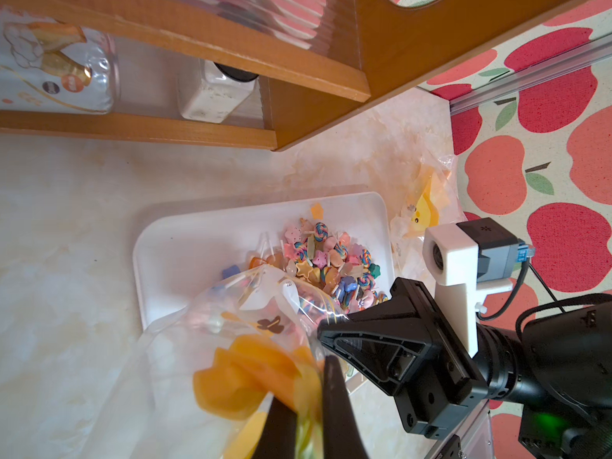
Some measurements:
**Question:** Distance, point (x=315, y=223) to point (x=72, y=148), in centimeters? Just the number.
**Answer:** 26.3

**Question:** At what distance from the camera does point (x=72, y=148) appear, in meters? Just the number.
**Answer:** 0.209

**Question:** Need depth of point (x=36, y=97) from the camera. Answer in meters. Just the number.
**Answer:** 0.154

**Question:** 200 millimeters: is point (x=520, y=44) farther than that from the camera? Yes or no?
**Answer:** yes

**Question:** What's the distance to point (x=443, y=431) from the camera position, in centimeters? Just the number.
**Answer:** 19.3

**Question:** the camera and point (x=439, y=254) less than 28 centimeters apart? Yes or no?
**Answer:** yes

